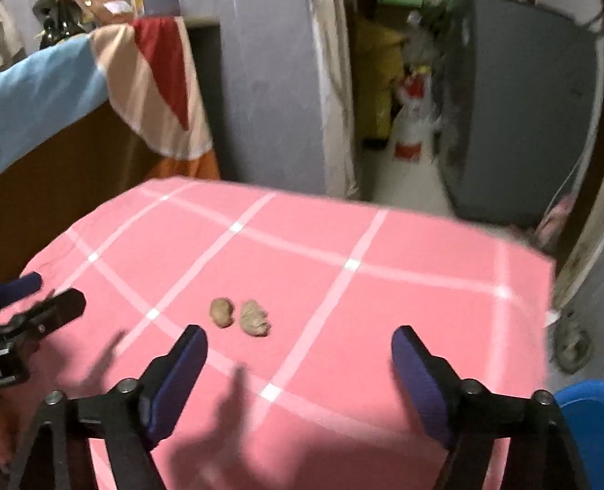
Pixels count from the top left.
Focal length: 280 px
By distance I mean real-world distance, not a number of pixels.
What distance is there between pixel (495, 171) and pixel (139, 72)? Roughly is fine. 100 centimeters
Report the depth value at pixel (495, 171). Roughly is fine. 76 centimeters
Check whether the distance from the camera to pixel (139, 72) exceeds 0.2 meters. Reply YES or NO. YES
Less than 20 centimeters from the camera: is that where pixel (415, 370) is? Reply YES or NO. YES
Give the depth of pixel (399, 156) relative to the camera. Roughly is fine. 137 centimeters
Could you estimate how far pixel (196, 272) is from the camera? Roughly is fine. 20 centimeters
